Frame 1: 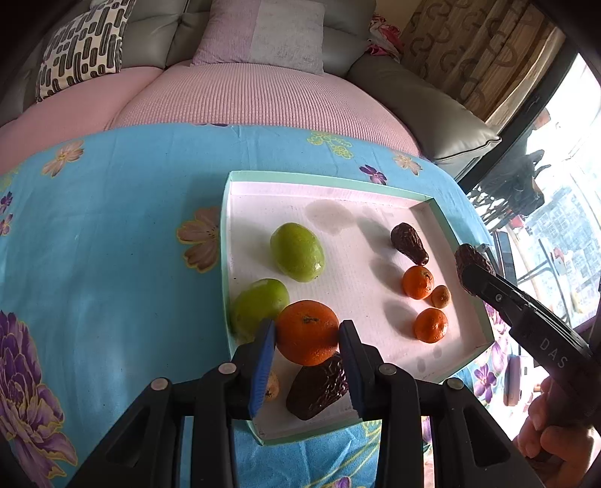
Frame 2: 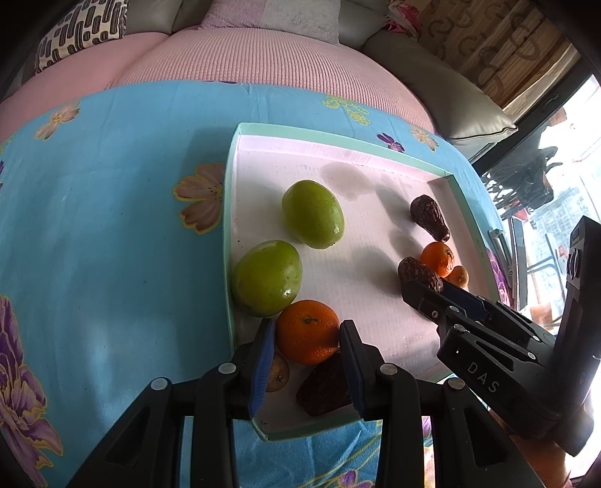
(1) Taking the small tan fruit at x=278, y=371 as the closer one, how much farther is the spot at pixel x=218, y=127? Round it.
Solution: Close to 0.08 m.
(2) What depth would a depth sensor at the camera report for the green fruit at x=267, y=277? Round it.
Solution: 0.12 m from the camera.
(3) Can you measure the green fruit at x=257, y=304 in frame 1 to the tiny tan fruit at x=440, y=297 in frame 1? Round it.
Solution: That's roughly 0.20 m.
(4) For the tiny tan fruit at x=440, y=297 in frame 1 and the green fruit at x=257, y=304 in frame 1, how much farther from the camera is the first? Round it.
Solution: By about 0.08 m.
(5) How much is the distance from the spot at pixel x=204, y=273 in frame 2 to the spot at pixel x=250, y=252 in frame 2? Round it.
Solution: Close to 0.04 m.
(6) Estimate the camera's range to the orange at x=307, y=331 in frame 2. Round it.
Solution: I'd say 0.12 m.
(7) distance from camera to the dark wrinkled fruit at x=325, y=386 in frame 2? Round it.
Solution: The dark wrinkled fruit at x=325, y=386 in frame 2 sits about 0.12 m away.
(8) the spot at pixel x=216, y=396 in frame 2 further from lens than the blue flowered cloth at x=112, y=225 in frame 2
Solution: No
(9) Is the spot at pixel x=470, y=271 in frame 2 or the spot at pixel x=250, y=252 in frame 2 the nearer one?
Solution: It's the spot at pixel x=250, y=252 in frame 2.
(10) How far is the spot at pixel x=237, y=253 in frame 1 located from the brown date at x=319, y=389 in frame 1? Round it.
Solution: approx 0.13 m
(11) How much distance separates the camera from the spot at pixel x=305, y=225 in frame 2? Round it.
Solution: 0.15 m or so.
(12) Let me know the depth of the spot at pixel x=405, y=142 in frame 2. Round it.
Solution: Depth: 0.30 m.
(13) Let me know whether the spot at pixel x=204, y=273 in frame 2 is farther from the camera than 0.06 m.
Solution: Yes
